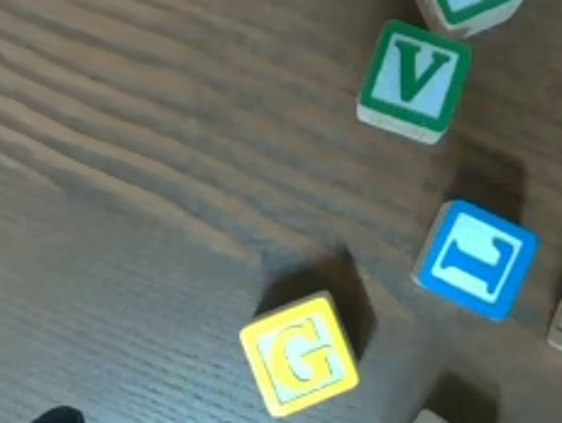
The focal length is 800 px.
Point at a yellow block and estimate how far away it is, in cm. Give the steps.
Location: (294, 341)
Opposite edges: (281, 310), (318, 403)
Size in pixels = √((318 − 281)² + (403 − 310)²) = 100 px
True size ≈ 3.1 cm
Distance = focal length × true size ÷ size in pixels = 800 × 3.1 ÷ 100 = 24.8 cm
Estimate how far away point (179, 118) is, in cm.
28.6
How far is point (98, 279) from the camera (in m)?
0.281
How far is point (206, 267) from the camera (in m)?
0.281
